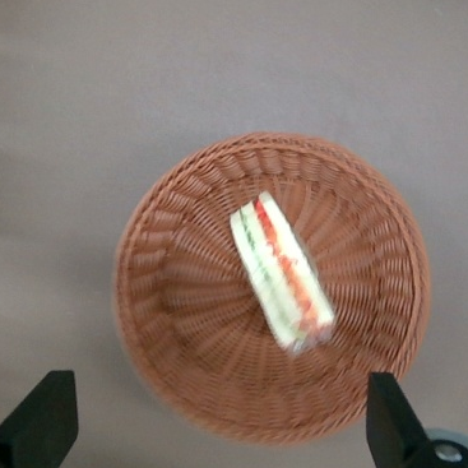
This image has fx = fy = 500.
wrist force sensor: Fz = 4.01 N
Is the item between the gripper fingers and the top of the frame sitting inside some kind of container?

Yes, it is.

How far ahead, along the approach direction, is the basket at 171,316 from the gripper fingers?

The forward distance from the fingertips along the tool axis to the basket at 171,316 is 0.325 metres.

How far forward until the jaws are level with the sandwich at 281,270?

The axial distance from the jaws to the sandwich at 281,270 is 0.242 metres.

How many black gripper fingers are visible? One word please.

Two

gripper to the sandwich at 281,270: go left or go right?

The lateral correction needed for the sandwich at 281,270 is to the right.

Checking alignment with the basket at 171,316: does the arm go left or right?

Aligning the TCP with the basket at 171,316 requires a shift to the left.

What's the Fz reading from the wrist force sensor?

Fz reads 4.01 N.

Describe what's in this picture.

A wrapped sandwich lies in a round woven brown basket on a plain grey surface, with two black gripper fingers at the bottom edge.

